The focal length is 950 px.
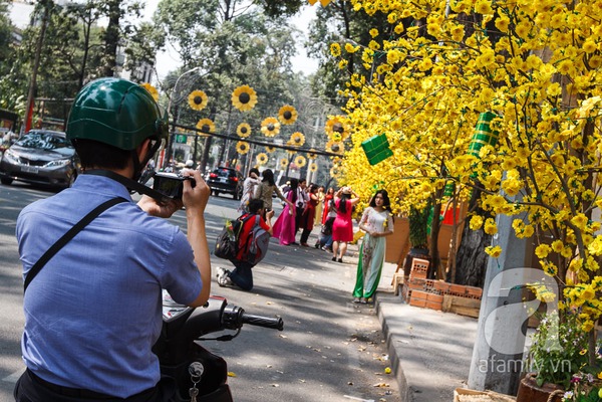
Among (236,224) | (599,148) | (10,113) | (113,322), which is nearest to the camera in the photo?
(113,322)

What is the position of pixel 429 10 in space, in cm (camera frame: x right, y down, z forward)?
(107, -157, 786)

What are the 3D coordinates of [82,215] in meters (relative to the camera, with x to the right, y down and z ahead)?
(-0.58, 0.04, 2.51)

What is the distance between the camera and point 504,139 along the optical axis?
20.2 ft

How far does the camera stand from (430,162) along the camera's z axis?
10.3 meters

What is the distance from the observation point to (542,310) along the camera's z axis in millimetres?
12289

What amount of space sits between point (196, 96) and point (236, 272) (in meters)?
27.1

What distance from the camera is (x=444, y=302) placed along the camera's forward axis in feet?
41.9

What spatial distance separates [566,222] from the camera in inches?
228

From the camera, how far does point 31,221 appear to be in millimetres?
2547

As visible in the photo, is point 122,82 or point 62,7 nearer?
point 122,82

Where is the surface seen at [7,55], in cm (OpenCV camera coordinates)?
(-2348, -1160, 7606)

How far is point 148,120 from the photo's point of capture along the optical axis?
8.76 ft

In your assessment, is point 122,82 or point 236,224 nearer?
point 122,82

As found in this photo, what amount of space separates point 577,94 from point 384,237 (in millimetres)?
8324

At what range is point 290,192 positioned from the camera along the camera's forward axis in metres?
25.7

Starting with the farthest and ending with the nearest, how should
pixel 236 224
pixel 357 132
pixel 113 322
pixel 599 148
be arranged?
1. pixel 357 132
2. pixel 236 224
3. pixel 599 148
4. pixel 113 322

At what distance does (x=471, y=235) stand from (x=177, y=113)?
47.0 meters

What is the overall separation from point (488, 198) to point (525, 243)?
2.12 m

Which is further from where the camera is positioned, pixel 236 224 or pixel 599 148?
pixel 236 224

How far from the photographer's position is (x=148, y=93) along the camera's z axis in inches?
108

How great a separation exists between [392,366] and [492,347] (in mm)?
1748

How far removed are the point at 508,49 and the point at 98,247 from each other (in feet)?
13.4
